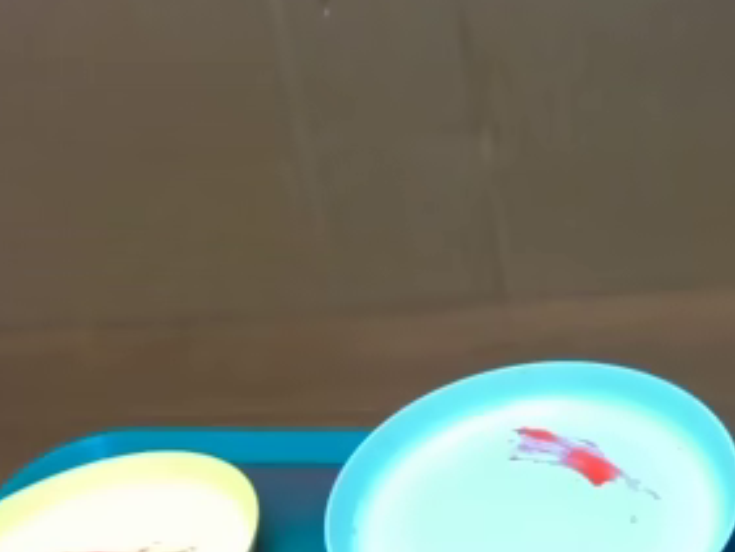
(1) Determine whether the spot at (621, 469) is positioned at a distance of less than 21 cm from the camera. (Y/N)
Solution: N
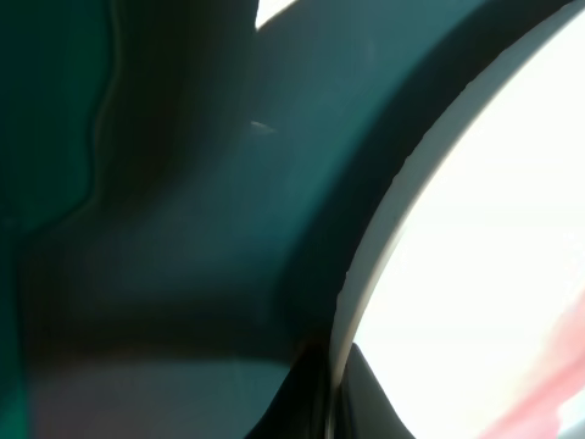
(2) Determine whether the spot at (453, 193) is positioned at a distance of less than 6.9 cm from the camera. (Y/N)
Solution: N
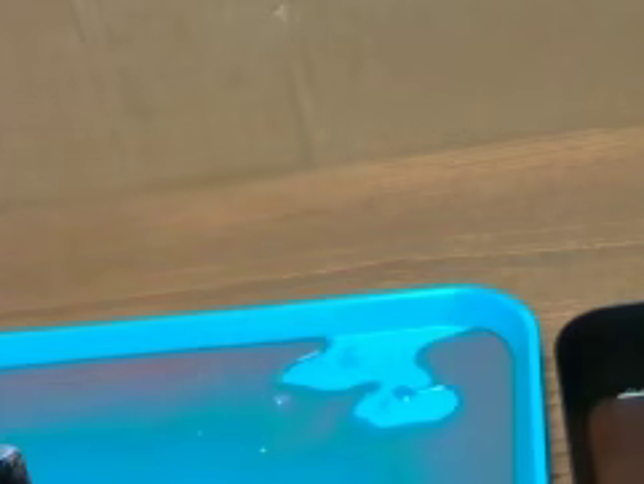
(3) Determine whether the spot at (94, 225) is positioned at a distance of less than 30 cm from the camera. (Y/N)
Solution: N
